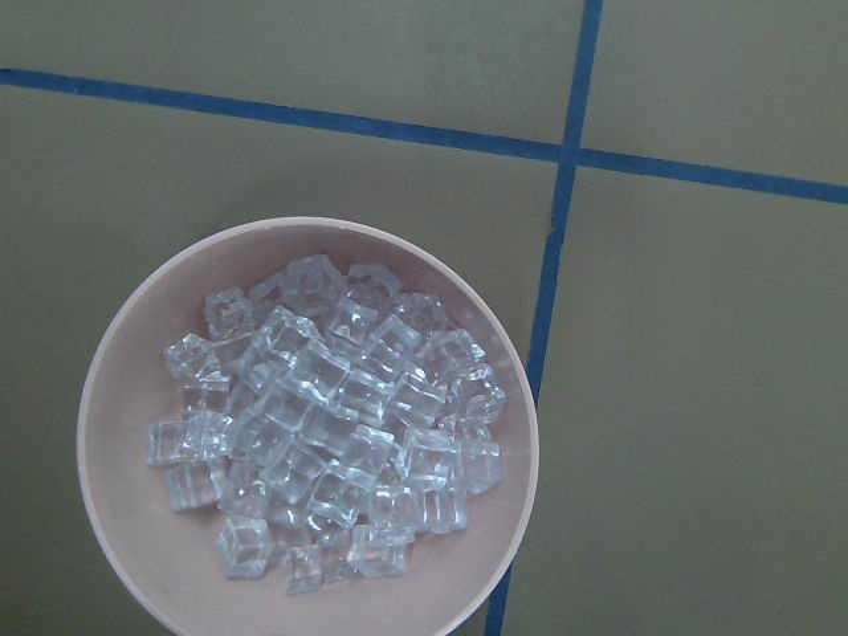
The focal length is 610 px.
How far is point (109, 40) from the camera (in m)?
0.358
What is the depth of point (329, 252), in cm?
30.2
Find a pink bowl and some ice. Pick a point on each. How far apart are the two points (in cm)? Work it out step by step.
Pink bowl: at (160, 550), depth ≈ 29.5 cm
Ice: at (195, 484), depth ≈ 31.2 cm
Offset in the image plane ≈ 2.9 cm
Depth offset = 31.2 − 29.5 = 1.7 cm
Distance = √(offset in the image plane² + depth offset²) = √(2.9² + 1.7²) = 3.4 cm
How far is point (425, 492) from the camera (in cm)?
30.4
